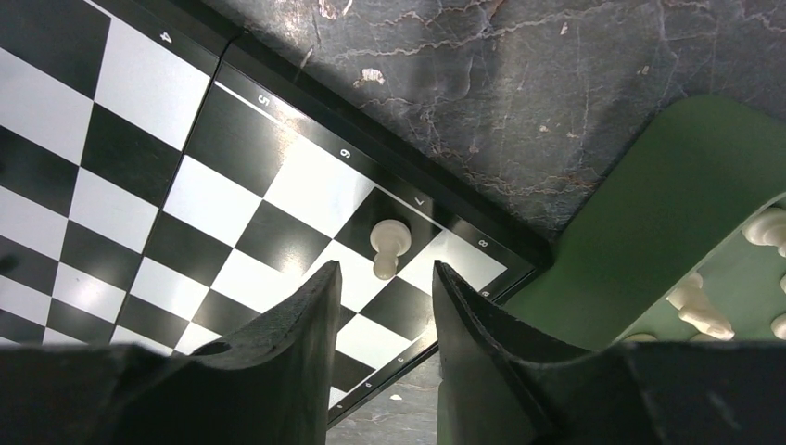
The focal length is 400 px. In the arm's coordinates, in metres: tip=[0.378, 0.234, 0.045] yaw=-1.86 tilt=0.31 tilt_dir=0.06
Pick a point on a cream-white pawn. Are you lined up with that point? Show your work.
Cream-white pawn: at (391, 236)
Where the gripper would land: (385, 270)
Offset right in the image ≈ 0.001 m
Offset up in the image ≈ 0.010 m
Image right, in the arm's axes = (cos(yaw), sin(yaw)) = (cos(-1.86), sin(-1.86)) = (-0.285, -0.958)
Image up, in the arm's axes = (-sin(yaw), cos(yaw)) = (0.958, -0.285)
Move = offset right × image right + offset up × image up = 0.001 × (-0.285, -0.958) + 0.010 × (0.958, -0.285) = (0.009, -0.004) m
Goal = tip + move = (0.378, 0.234) + (0.009, -0.004) = (0.387, 0.230) m
Length of the move = √(0.009² + (-0.004)²) = 0.010 m
Lined up (within 0.02 m)? 0.010 < 0.02, so yes
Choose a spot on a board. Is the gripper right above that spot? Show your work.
Board: at (186, 190)
Where the gripper would land: (385, 270)
Offset right in the image ≈ -0.079 m
Offset up in the image ≈ 0.023 m
Image right, in the arm's axes = (cos(yaw), sin(yaw)) = (cos(-1.86), sin(-1.86)) = (-0.285, -0.958)
Image up, in the arm's axes = (-sin(yaw), cos(yaw)) = (0.958, -0.285)
Move = offset right × image right + offset up × image up = -0.079 × (-0.285, -0.958) + 0.023 × (0.958, -0.285) = (0.045, 0.069) m
Goal = tip + move = (0.378, 0.234) + (0.045, 0.069) = (0.423, 0.303) m
Length of the move = √(0.045² + 0.069²) = 0.082 m
Lined up (within 0.02 m)? 0.082 ≥ 0.02, so no
